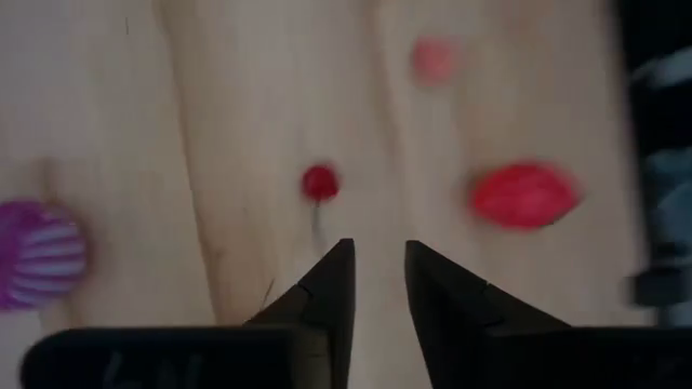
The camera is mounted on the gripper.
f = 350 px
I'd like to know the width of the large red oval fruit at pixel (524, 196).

4 centimetres

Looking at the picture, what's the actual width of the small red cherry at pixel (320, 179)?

Just about 2 centimetres.

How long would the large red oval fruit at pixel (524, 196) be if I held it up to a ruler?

That's around 6 centimetres.

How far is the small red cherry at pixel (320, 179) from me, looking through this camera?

The depth is 21 centimetres.

